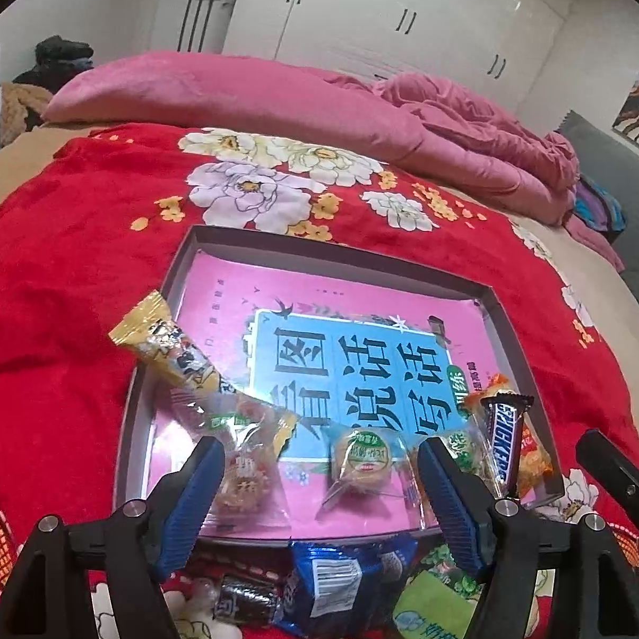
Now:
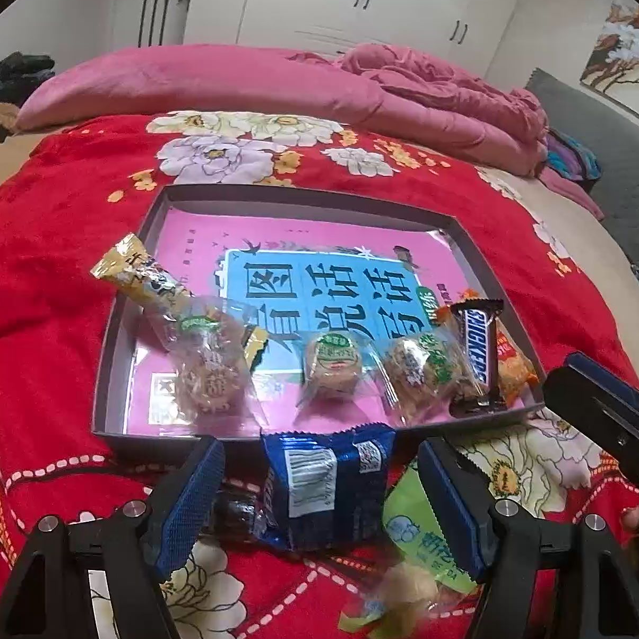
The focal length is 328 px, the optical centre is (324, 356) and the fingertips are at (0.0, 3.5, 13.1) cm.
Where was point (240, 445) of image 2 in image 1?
[267, 547]
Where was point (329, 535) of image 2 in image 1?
[344, 627]
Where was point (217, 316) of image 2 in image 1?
[248, 407]
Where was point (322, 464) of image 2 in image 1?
[348, 577]
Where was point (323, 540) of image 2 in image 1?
[337, 631]
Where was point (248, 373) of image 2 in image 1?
[275, 464]
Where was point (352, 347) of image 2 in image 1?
[383, 446]
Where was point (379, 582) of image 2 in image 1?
out of view
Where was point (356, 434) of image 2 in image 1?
[381, 547]
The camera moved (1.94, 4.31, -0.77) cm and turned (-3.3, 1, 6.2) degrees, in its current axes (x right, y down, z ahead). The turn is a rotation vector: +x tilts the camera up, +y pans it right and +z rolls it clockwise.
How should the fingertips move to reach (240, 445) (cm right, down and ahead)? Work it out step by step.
Same point in image 1: (267, 547)
Lens distortion: too large to triangulate
Estimated depth ≈ 14.6 cm
Right of the camera ≈ -3.9 cm
Down from the camera ≈ 4.2 cm
Offset = (right, down, depth) − fingertips = (-3.9, 4.2, 14.6) − (0.0, 3.5, 13.1) = (-3.9, 0.7, 1.5) cm
Between the fingers? maybe
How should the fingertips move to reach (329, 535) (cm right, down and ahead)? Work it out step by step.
Same point in image 1: (344, 627)
Lens distortion: too large to triangulate
Estimated depth ≈ 14.0 cm
Right of the camera ≈ 0.3 cm
Down from the camera ≈ 8.5 cm
Offset = (right, down, depth) − fingertips = (0.3, 8.5, 14.0) − (0.0, 3.5, 13.1) = (0.3, 5.0, 0.9) cm
Between the fingers? no
